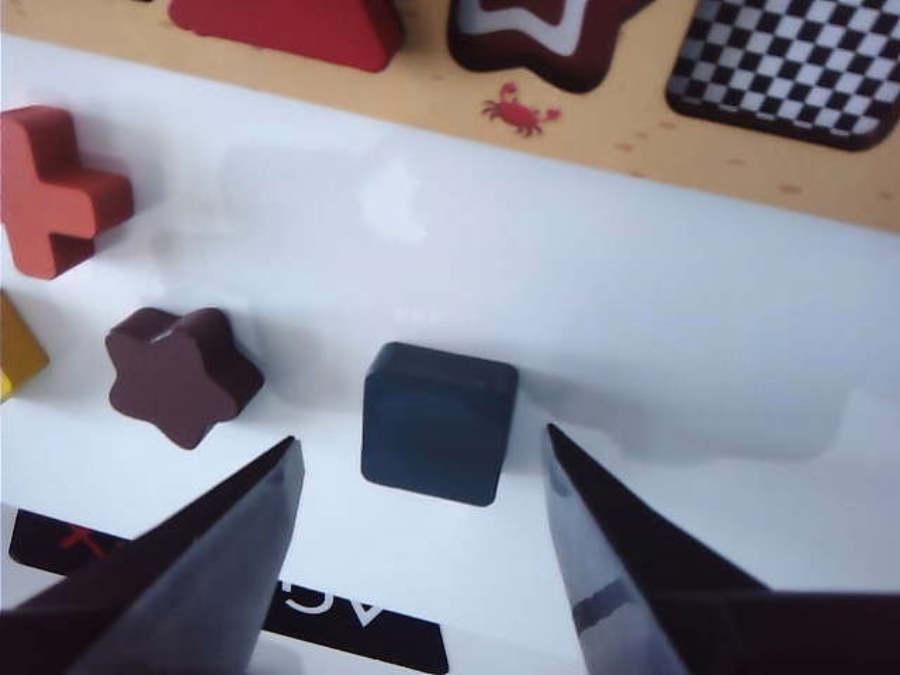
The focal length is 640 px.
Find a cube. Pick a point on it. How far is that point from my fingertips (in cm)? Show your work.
Where the fingertips would meet: at (419, 449), depth ≈ 13.7 cm
Cube: at (438, 422), depth ≈ 13.7 cm
Ahead = object depth - fingertip depth = 13.7 - 13.7 = 0.0 cm
Right of the fingertips ≈ 0.4 cm
Down from the fingertips ≈ -0.6 cm
Straight-line distance = √(ahead² + right² + down²) = √(0.0² + 0.4² + (-0.6)²) = 0.7 cm
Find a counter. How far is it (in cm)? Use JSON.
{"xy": [731, 366], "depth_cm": 13.1}
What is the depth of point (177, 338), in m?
0.141
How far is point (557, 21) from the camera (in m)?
0.099
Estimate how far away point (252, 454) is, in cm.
17.1
